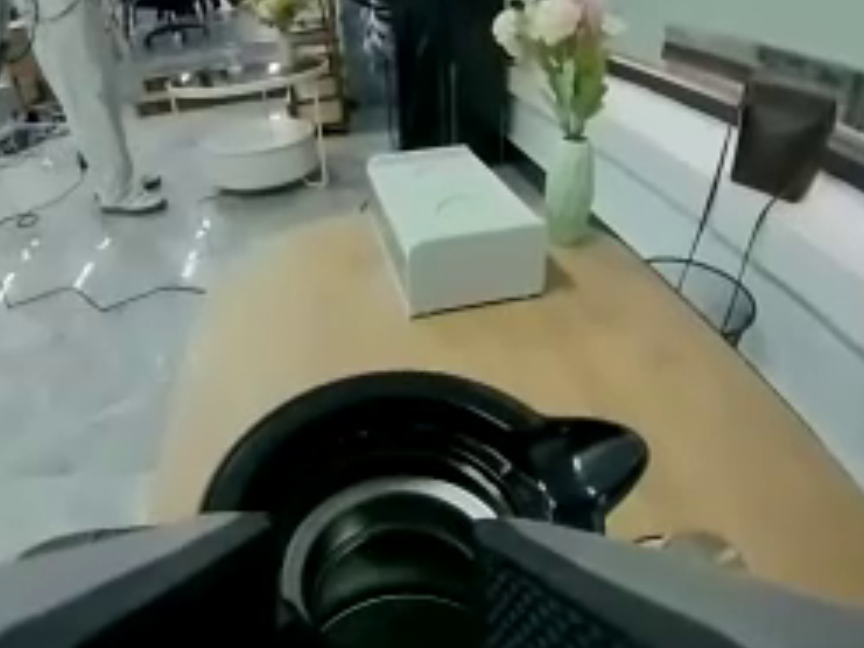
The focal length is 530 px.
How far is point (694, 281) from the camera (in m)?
1.016
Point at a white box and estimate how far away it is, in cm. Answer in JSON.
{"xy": [459, 229], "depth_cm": 50.1}
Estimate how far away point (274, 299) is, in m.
0.568
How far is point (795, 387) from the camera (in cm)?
78.3
